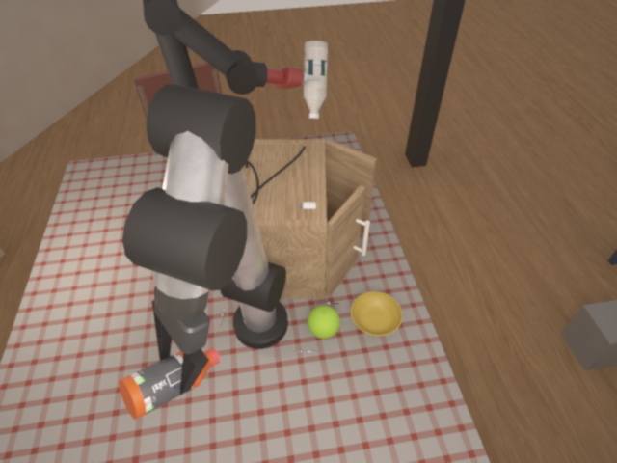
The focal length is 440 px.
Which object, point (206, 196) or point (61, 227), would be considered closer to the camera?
point (206, 196)

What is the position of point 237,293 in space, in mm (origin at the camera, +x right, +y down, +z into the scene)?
(-154, 135, 951)

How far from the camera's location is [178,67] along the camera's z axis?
1157mm

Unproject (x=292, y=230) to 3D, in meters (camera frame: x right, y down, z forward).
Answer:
(-0.036, -0.003, 0.985)

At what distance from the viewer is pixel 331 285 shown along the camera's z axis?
3.760 ft

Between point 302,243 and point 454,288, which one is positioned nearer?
point 302,243

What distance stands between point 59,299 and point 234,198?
0.78 meters

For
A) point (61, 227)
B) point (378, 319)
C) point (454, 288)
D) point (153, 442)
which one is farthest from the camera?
point (454, 288)

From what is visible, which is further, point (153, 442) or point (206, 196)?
point (153, 442)

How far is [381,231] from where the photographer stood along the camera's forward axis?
1346 mm

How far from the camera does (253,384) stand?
3.346ft

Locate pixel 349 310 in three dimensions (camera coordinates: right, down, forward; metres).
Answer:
(0.108, 0.208, 1.155)

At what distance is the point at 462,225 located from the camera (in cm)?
261.7

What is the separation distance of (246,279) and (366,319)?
0.39 metres

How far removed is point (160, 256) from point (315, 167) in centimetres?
65.6

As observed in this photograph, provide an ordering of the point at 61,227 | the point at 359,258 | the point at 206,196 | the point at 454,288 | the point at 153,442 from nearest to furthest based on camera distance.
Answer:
the point at 206,196
the point at 153,442
the point at 359,258
the point at 61,227
the point at 454,288

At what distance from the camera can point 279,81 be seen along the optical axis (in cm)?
126.4

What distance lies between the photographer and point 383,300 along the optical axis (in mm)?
1154

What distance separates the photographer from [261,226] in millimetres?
977

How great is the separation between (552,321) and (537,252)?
0.46 meters

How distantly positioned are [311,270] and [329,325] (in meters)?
0.14

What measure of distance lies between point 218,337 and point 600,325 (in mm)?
1662

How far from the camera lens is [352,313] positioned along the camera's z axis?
1.11 m
